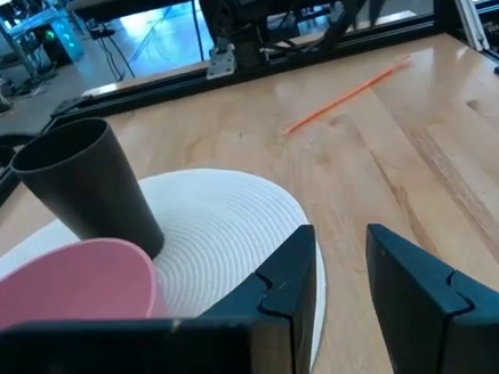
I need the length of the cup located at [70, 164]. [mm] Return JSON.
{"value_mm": 146}
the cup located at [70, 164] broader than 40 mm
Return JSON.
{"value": true}
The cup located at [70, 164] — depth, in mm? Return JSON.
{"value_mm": 277}
